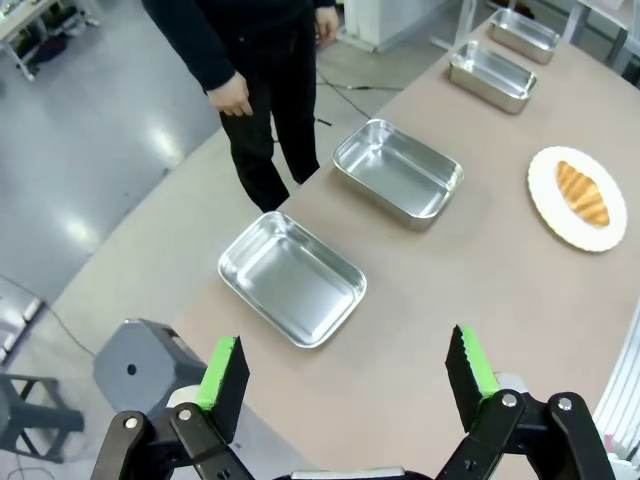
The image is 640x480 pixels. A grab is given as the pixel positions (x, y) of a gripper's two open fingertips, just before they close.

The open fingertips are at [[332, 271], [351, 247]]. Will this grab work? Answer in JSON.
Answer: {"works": false, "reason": "off_balance"}

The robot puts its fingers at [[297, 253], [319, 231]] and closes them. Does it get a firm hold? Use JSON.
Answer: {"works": true}

